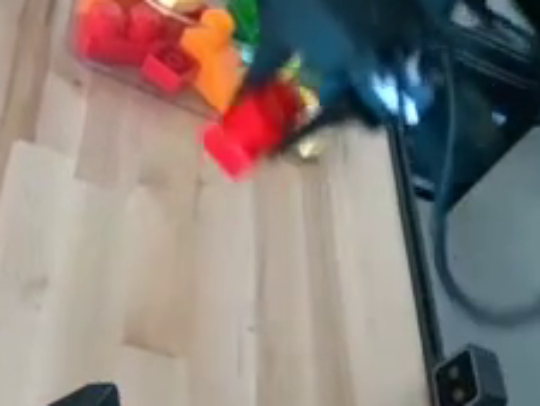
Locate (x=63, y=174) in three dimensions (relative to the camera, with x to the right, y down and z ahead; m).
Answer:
(-0.139, -0.018, 0.544)

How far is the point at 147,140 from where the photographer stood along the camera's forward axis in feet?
1.97

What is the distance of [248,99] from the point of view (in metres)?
0.44

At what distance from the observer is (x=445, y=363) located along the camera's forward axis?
552mm

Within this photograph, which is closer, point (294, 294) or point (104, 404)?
point (104, 404)

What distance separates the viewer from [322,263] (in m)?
0.60

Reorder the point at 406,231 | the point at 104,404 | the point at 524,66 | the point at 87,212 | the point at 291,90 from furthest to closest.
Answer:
1. the point at 524,66
2. the point at 406,231
3. the point at 87,212
4. the point at 291,90
5. the point at 104,404

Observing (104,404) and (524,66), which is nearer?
(104,404)

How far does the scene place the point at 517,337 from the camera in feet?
6.30

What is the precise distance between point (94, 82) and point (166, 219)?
0.13 m

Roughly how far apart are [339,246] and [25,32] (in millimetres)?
288

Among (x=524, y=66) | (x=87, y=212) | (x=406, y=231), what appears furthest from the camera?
(x=524, y=66)

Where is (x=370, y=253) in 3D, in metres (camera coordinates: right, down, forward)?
(0.083, 0.042, 0.630)

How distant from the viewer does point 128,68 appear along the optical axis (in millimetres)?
639

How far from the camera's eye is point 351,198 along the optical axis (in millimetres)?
661

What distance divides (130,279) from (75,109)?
0.15 m

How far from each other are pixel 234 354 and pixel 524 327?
161.3 cm

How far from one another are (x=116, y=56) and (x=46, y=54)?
52 mm

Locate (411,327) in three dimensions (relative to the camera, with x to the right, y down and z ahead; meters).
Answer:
(0.111, 0.097, 0.595)

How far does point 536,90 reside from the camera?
0.89 meters

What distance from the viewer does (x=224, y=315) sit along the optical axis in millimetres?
525

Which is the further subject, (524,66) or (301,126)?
(524,66)

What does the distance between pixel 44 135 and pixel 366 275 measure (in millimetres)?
259
